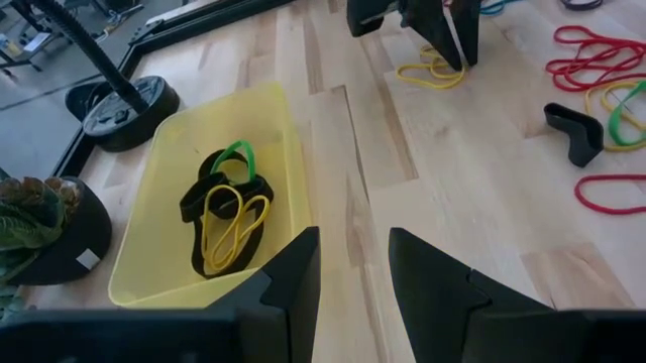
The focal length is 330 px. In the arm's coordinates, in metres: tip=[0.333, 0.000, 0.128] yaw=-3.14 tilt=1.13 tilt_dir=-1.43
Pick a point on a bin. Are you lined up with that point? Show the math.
Bin: pixel (151, 242)
Where the gripper would land if lowered straight down: (400, 352)
Error right in the image ≈ -0.167 m
Error up in the image ≈ 0.074 m
Image right, in the arm's axes = (cos(yaw), sin(yaw)) = (cos(-3.14), sin(-3.14)) = (-1.000, -0.002)
Image up, in the arm's axes = (-sin(yaw), cos(yaw)) = (0.002, -1.000)
Move = error right × image right + error up × image up = -0.167 × (-1.000, -0.002) + 0.074 × (0.002, -1.000) = (0.167, -0.074) m
New position = tip + move = (0.333, 0.000) + (0.167, -0.074) = (0.500, -0.074) m
Distance to move = √(0.167² + (-0.074)²) = 0.183 m
Lined up (within 0.02 m)? 0.183 ≥ 0.02, so no
